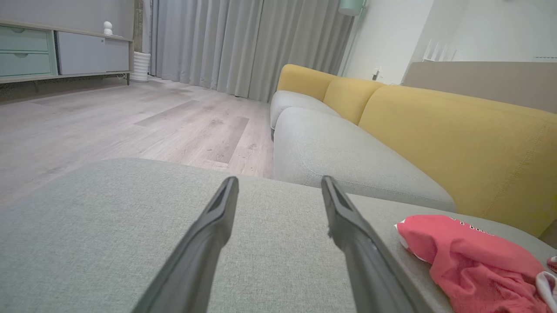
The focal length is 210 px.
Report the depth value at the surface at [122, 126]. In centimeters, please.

137

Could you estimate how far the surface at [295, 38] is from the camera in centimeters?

322

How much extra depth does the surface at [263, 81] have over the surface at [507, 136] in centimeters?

285

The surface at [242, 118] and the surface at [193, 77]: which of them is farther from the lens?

surface at [193, 77]

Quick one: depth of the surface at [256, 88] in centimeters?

350

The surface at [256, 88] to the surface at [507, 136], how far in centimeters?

330

